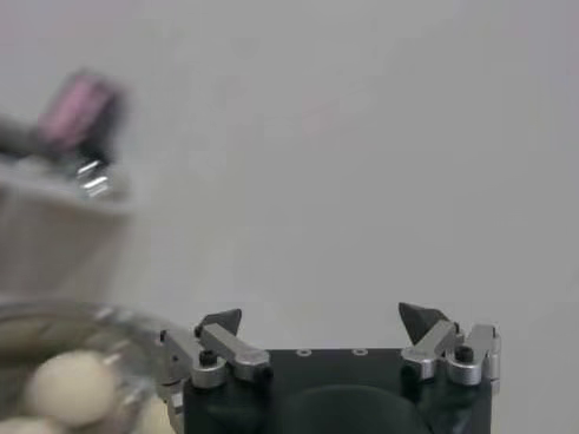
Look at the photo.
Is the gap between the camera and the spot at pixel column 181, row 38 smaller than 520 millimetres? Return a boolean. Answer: False
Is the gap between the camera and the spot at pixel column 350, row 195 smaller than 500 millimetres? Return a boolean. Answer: False
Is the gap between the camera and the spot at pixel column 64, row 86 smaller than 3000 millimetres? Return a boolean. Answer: True
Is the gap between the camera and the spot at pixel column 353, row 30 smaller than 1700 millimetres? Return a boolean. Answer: True
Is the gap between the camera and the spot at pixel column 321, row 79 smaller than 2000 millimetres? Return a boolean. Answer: True
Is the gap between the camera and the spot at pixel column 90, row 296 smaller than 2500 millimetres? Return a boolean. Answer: True
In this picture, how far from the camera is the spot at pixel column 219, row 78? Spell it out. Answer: Nine hundred eighteen millimetres
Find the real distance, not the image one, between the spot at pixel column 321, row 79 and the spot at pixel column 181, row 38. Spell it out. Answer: Five hundred twelve millimetres
